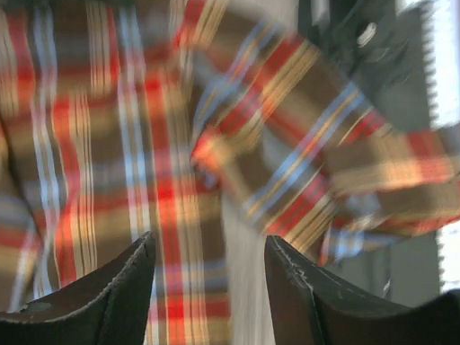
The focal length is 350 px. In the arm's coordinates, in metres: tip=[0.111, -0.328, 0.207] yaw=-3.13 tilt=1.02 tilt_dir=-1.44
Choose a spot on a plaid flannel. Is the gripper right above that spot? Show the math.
Plaid flannel: at (157, 159)
Where the gripper would land: (251, 241)
Offset right in the picture ≈ -0.094 m
Offset up in the picture ≈ 0.082 m
Picture right, in the arm's axes = (cos(yaw), sin(yaw)) = (cos(-3.13), sin(-3.13)) = (-1.000, -0.012)
Picture up, in the arm's axes = (-sin(yaw), cos(yaw)) = (0.012, -1.000)
Move = offset right × picture right + offset up × picture up = -0.094 × (-1.000, -0.012) + 0.082 × (0.012, -1.000) = (0.095, -0.081) m
Goal = tip + move = (0.111, -0.328) + (0.095, -0.081) = (0.206, -0.409) m
Length of the move = √(0.095² + (-0.081)²) = 0.125 m
Lined up (within 0.02 m)? 0.125 ≥ 0.02, so no
